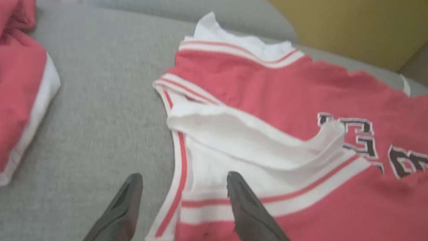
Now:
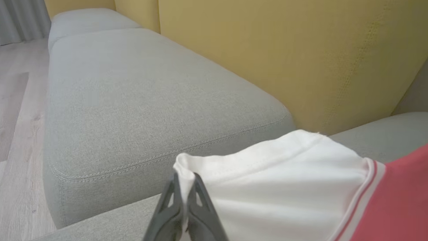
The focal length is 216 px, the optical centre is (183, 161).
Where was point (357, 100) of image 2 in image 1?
[355, 44]
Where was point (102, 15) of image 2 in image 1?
out of view
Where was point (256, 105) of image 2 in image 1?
[272, 18]
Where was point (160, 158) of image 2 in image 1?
[181, 15]
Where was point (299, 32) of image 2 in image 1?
out of view
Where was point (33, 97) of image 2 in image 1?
out of view
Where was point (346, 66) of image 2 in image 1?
[355, 6]
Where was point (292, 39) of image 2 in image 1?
out of view
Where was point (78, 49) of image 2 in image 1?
out of view
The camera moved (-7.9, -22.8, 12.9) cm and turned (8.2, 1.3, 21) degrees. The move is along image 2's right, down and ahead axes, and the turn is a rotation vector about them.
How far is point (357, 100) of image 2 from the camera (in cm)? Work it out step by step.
Match in image 1: (355, 44)
Lens distortion: too large to triangulate
Estimated depth ≈ 46.6 cm
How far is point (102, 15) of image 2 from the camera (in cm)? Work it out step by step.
Match in image 1: out of view, so can't triangulate
Estimated depth ≈ 161.8 cm
